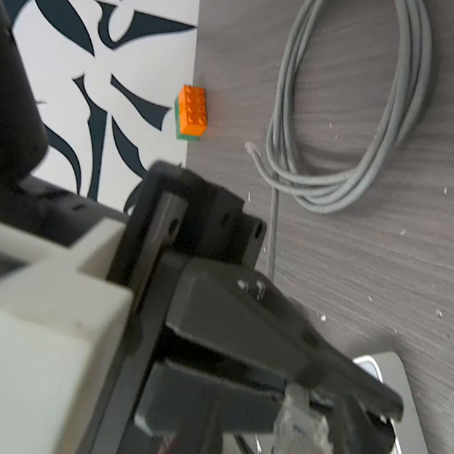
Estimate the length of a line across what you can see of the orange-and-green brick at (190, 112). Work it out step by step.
Real span ≈ 7.7 cm
Edges: (190, 86), (190, 140)
Span in pixels = 140 − 86 = 54 px
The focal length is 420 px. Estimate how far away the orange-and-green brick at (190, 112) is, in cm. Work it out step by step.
Distance = focal length × real span / span in pixels = 420 × 7.7 / 54 = 59.9 cm
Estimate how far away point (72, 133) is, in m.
0.693
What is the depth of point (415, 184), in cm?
28.7
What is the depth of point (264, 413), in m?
0.129
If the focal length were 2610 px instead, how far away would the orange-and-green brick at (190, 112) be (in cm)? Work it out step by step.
Distance = focal length × real span / span in pixels = 2610 × 7.7 / 54 = 372.2 cm
